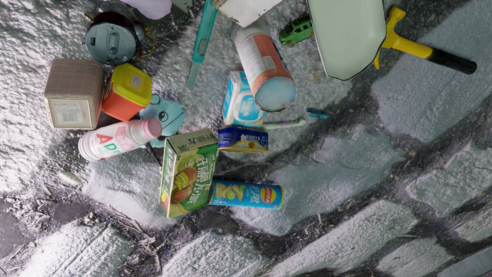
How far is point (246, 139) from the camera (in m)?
0.790
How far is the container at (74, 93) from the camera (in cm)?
65.0
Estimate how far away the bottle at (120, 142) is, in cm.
72.7
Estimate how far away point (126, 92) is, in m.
0.642
